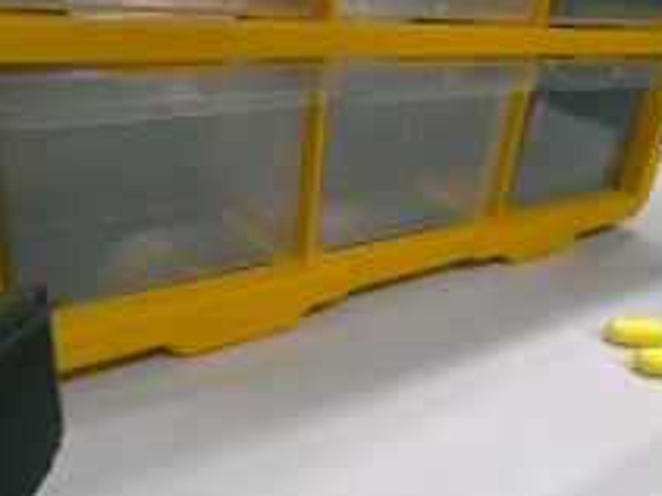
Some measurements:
Which object, the spot at pixel (647,29) or the spot at pixel (525,375), has more distance to the camera?
The spot at pixel (647,29).
Please determine whether the spot at pixel (600,155) is closer to the camera than the spot at pixel (180,29). Answer yes or no.
No.
How far is the spot at pixel (525,375) away from the spot at pixel (600,155), in mm? Roughly is fine. Say it as you would aloud.
One hundred eighty-four millimetres.
Could you tell me how far apart the spot at pixel (202,199) and the spot at pixel (647,29) really are, in mm? Roughly is fine. Say it as you would aloud.
Two hundred sixty-two millimetres.
Tell me how far into the scene the spot at pixel (632,114) sits, measured from the camera. Give it in mm. Roughly is fine. Say it as you would aloud.
Three hundred ninety-eight millimetres.
